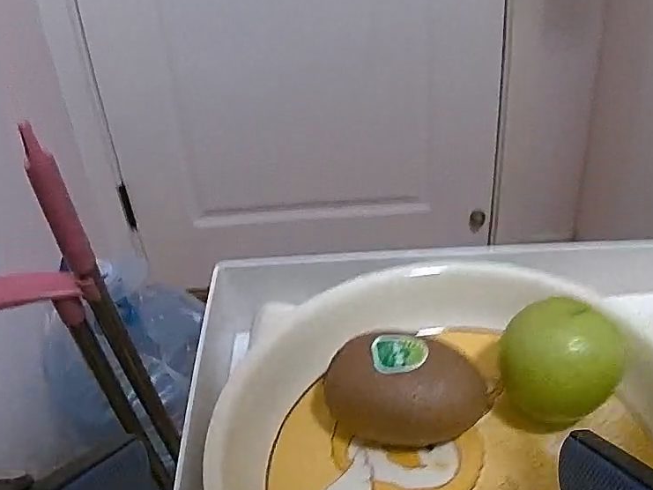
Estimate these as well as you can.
Input: Hey, can you tell me if the kiwi is narrower than 1 inch? Answer yes or no.
Output: No
Input: In the robot's view, is the large apple narrower than 1.5 inches? Answer yes or no.
Output: No
Input: left or right: which way does the large apple go to reach the plate at (271,389)?
Output: Left
Input: Getting the kiwi to the large apple means moving it which way on screen, right or left?
Output: Right
